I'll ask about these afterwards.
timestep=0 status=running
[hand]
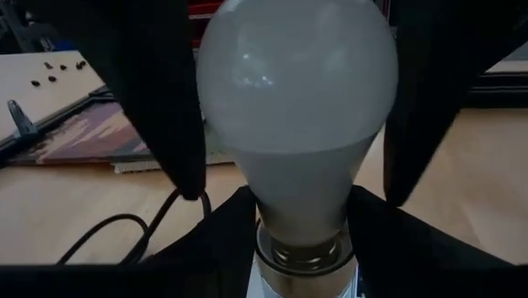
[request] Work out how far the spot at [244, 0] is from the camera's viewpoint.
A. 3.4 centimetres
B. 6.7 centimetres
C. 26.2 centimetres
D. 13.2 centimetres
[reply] B. 6.7 centimetres
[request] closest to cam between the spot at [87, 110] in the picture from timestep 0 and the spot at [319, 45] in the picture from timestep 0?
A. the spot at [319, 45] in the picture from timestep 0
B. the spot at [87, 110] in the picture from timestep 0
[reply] A. the spot at [319, 45] in the picture from timestep 0
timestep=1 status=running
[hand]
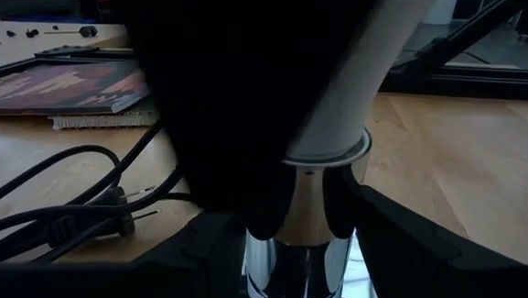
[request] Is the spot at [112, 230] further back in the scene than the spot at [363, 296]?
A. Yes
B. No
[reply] A. Yes
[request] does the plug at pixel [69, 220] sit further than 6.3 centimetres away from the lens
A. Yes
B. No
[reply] A. Yes
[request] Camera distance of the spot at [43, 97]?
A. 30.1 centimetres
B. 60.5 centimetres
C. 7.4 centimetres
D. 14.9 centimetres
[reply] A. 30.1 centimetres
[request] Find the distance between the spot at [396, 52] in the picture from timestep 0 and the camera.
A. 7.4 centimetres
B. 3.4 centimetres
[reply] A. 7.4 centimetres
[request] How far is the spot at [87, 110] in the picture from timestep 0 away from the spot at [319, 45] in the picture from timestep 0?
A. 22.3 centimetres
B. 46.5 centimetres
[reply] B. 46.5 centimetres
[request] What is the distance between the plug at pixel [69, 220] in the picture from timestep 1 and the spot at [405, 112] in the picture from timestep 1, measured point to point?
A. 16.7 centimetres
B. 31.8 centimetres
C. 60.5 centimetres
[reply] B. 31.8 centimetres
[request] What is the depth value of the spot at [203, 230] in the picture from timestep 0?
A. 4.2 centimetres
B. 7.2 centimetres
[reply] B. 7.2 centimetres
